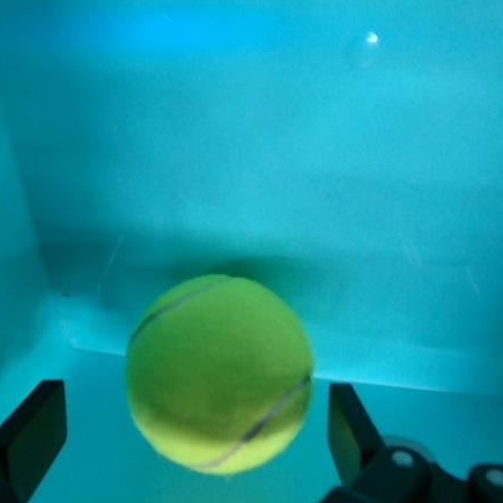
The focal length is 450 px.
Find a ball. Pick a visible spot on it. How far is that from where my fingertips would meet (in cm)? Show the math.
Where the fingertips would meet: at (201, 392), depth ≈ 16.4 cm
Ball: at (219, 361), depth ≈ 13.6 cm
Forward = object depth − fingertip depth = 13.6 − 16.4 = -2.8 cm
Right of the fingertips ≈ 0.7 cm
Down from the fingertips ≈ -2.0 cm
Straight-line distance = √(forward² + right² + down²) = √((-2.8)² + 0.7² + (-2.0)²) = 3.5 cm
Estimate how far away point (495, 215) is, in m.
0.149
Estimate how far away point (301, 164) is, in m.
0.145
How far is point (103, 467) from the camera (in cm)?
17.7
